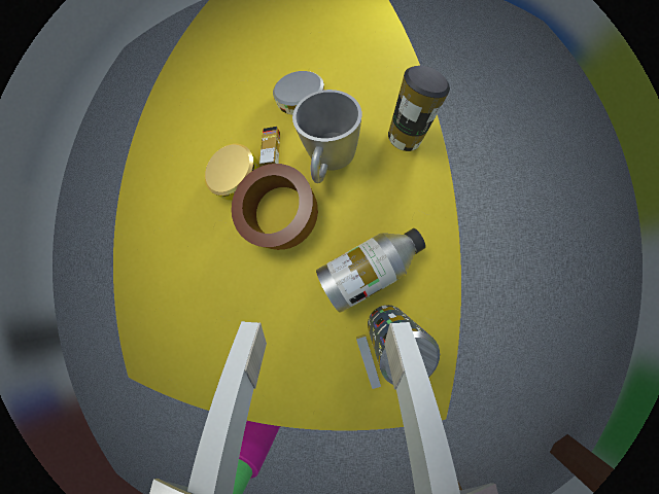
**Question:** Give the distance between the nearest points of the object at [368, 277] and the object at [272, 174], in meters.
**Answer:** 0.044

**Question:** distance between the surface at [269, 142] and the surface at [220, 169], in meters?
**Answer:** 0.083

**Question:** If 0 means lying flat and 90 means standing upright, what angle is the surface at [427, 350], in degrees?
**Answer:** 0

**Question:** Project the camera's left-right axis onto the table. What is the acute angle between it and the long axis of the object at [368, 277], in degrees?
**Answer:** 29

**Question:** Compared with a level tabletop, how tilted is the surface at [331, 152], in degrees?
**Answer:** 87

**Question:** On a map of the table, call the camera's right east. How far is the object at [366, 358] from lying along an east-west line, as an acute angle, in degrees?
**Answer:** 73

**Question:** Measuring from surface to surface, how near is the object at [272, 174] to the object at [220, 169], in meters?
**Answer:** 0.005

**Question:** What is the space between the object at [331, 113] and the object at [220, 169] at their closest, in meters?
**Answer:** 0.077

